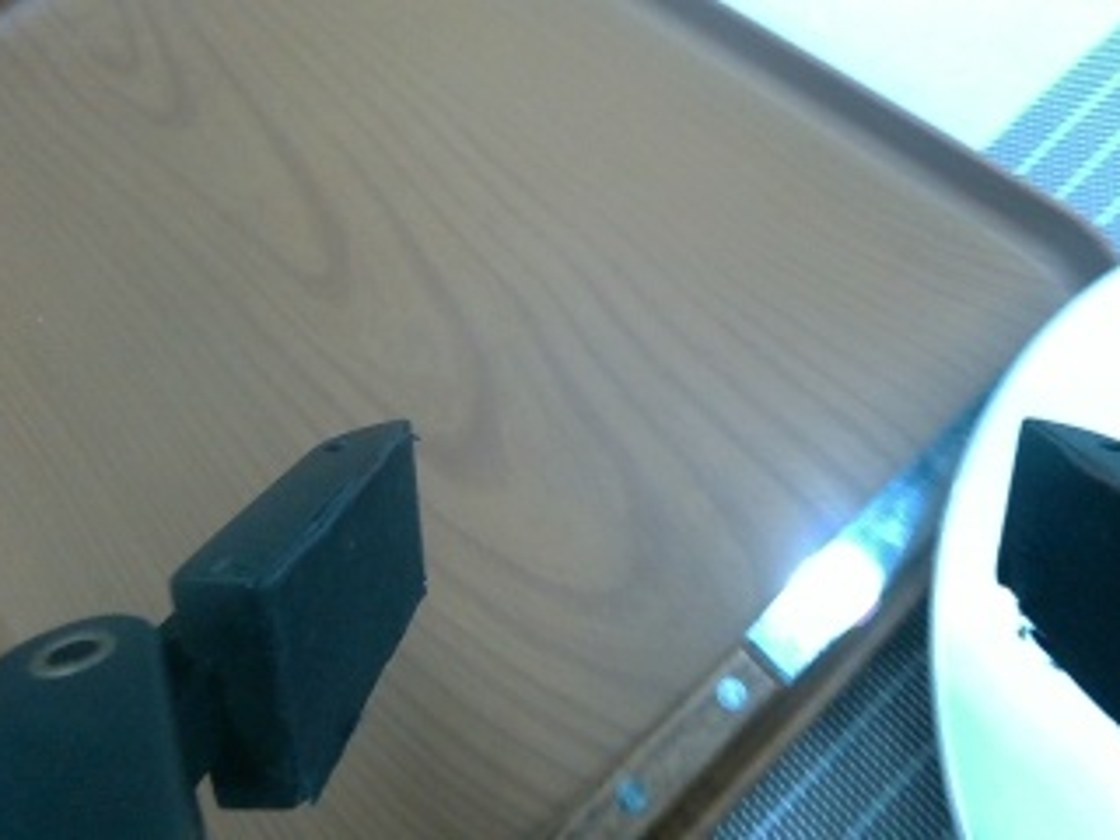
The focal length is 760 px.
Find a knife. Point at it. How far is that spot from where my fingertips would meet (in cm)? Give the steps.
Where the fingertips would meet: pixel (703, 463), depth ≈ 11.2 cm
Knife: pixel (848, 575), depth ≈ 17.0 cm
Forward = object depth − fingertip depth = 17.0 − 11.2 = 5.8 cm
Right of the fingertips ≈ 3.7 cm
Down from the fingertips ≈ 2.8 cm
Straight-line distance = √(forward² + right² + down²) = √(5.8² + 3.7² + 2.8²) = 7.4 cm
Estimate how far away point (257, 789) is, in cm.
6.8
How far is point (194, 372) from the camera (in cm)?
21.0
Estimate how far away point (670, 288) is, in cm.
20.5
